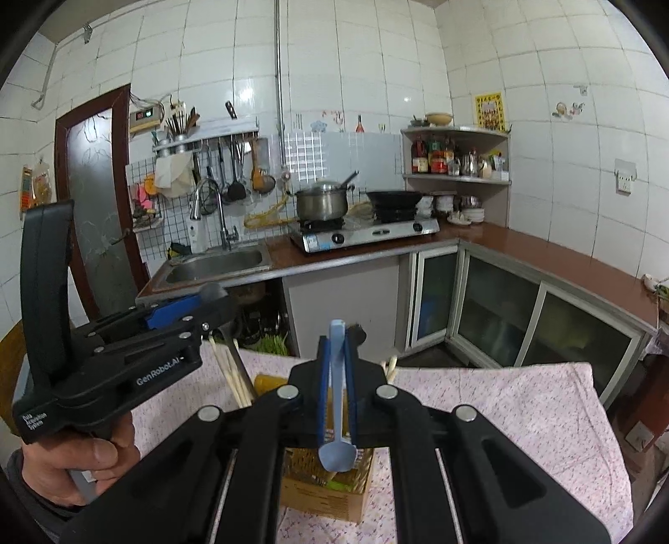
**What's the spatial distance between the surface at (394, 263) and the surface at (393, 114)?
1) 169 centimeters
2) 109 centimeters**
2) 109 centimeters

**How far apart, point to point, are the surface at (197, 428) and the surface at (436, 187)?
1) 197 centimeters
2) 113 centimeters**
1) 197 centimeters

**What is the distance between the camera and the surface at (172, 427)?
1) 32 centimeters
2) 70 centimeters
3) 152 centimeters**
1) 32 centimeters

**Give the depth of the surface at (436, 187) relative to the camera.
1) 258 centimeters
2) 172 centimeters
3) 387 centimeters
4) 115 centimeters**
2) 172 centimeters

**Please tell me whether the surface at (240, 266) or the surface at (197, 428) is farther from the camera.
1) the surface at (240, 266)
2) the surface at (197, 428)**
1) the surface at (240, 266)

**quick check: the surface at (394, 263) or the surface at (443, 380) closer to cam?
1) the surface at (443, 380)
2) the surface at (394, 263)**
1) the surface at (443, 380)

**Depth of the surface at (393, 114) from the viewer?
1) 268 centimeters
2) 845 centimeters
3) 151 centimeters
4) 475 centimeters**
3) 151 centimeters

